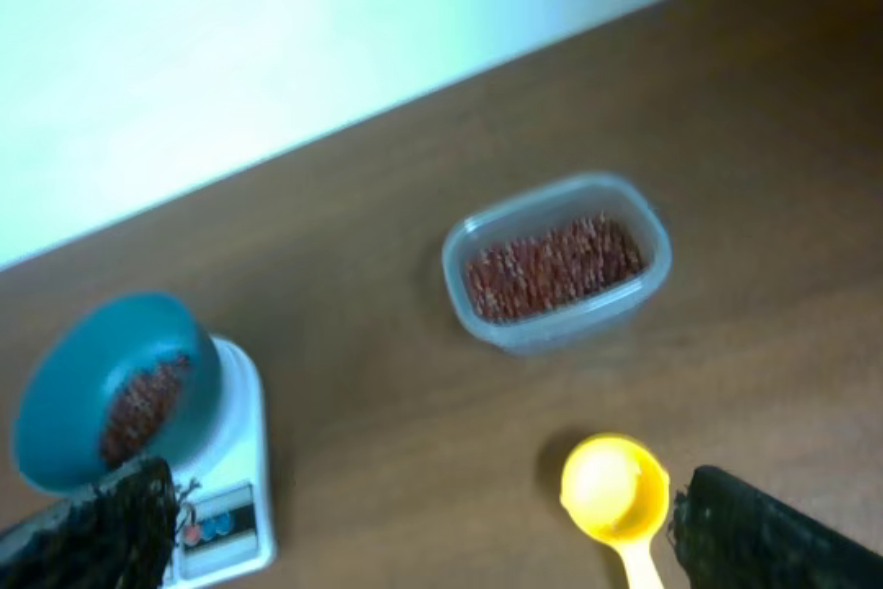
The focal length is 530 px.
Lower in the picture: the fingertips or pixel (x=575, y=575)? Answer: pixel (x=575, y=575)
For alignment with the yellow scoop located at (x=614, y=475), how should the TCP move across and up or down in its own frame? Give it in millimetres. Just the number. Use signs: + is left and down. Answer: (-119, 186)
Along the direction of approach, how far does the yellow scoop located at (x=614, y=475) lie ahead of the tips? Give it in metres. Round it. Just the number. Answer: 0.20
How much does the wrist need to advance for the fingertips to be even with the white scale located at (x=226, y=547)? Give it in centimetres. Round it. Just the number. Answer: 22
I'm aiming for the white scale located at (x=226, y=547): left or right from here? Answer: left
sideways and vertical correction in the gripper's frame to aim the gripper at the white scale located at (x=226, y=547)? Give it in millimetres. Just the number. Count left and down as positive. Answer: (161, 274)
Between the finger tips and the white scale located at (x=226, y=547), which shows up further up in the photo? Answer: the finger tips
